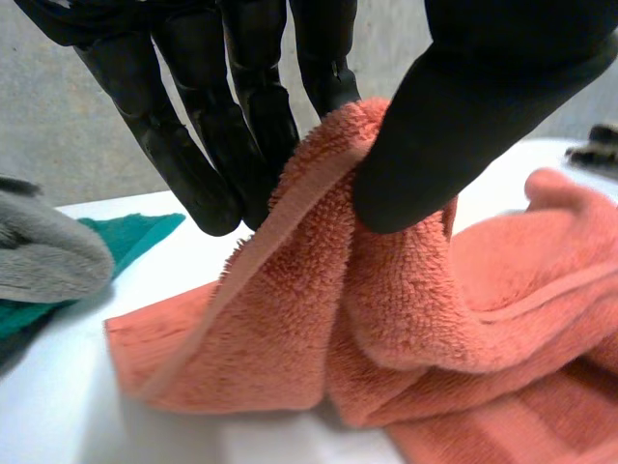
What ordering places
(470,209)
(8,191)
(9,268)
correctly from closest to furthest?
(9,268) < (8,191) < (470,209)

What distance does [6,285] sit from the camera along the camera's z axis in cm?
23.7

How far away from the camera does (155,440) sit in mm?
194

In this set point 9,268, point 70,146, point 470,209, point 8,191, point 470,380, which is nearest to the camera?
point 470,380

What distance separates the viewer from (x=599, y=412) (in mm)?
185

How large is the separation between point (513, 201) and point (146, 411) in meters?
0.469

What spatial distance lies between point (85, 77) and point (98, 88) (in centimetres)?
2.0

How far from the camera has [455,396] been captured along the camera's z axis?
176 mm

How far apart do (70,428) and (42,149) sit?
51.5 centimetres

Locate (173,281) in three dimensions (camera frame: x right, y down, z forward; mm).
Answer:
(-124, 42, 343)

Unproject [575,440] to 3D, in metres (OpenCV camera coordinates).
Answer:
(0.122, 0.095, 0.173)

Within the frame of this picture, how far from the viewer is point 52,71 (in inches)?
20.97

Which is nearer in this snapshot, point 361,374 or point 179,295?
point 361,374

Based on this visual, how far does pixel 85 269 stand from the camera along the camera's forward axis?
0.942 feet

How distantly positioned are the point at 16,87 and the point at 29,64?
38mm

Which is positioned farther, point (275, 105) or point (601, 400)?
point (601, 400)

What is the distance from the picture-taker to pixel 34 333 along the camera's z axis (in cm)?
27.5

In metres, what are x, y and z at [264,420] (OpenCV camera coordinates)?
(-0.024, 0.098, 0.199)

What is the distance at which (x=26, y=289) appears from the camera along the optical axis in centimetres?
24.6

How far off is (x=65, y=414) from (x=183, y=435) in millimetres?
74

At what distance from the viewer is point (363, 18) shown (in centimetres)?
64.8

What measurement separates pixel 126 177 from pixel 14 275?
0.407 metres

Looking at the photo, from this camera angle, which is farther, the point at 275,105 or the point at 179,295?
the point at 179,295
